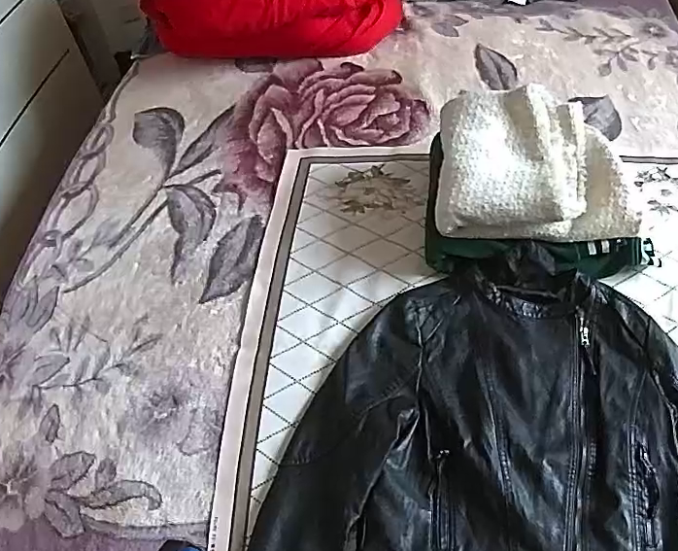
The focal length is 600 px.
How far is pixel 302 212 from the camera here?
3.455 feet

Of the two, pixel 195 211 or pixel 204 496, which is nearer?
pixel 204 496

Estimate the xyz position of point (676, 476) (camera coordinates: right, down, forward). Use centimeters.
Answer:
(41.8, 24.6, 63.0)

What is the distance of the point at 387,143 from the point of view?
1.134 m

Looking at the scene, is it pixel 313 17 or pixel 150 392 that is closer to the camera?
pixel 150 392

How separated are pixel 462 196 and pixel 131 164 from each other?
30.14 inches

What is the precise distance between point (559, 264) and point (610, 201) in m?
0.122

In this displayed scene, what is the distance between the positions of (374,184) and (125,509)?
0.678 meters

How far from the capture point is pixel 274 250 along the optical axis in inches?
39.78

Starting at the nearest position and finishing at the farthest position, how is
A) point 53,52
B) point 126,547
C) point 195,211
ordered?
1. point 126,547
2. point 195,211
3. point 53,52

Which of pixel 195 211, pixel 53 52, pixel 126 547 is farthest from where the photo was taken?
pixel 53 52

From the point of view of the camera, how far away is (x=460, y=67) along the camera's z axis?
4.126 feet

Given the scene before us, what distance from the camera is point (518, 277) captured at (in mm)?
846

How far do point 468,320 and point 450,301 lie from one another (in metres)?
0.041

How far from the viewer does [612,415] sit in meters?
0.697

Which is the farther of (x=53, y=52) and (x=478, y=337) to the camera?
(x=53, y=52)

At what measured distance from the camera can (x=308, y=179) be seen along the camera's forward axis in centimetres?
110.2

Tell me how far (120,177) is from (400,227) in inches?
25.13

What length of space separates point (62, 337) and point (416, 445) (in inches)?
26.11

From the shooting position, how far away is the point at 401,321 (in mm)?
853

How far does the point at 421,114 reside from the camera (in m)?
1.174

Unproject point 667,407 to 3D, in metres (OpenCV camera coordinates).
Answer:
(0.429, 0.167, 0.687)

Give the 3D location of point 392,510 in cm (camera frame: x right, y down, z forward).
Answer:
(6.1, 28.6, 69.0)
